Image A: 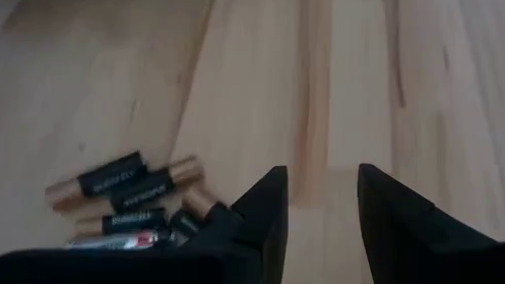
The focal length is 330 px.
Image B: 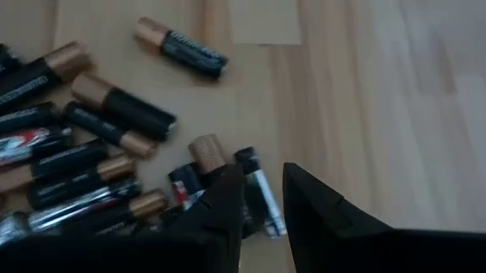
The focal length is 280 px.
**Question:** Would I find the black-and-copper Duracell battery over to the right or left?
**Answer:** Left

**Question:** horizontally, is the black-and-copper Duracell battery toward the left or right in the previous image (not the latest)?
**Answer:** Left

